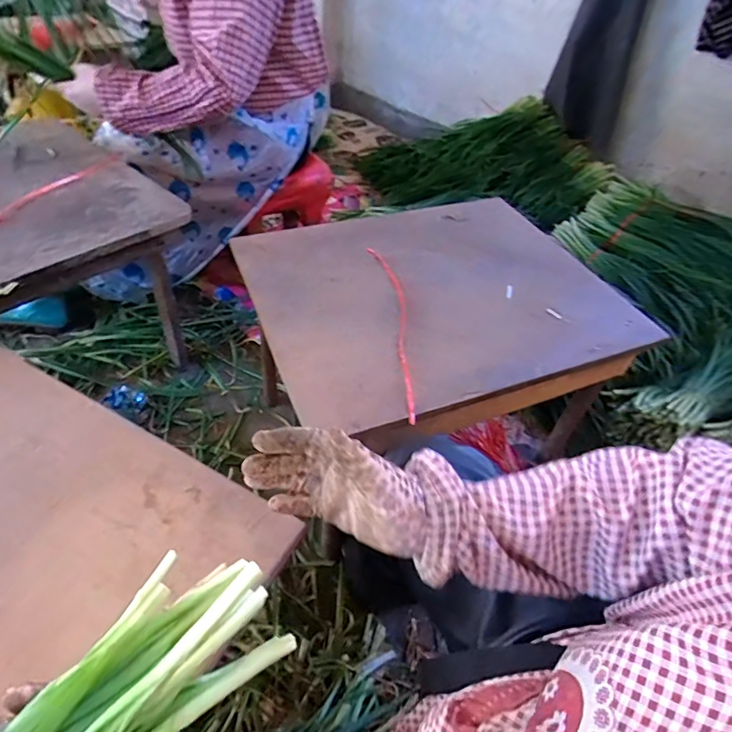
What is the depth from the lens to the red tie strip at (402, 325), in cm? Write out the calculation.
Opposite edges: (372, 248), (414, 424)
Physical span parallel to the image plane ≈ 27.7 cm
Span in the image = √((414 − 372)² + (424 − 248)²) = 181 px
Focal length ≈ 470 px
Distance from the camera = focal length × physical span ÷ span in the image = 470 × 27.7 ÷ 181 = 71.9 cm
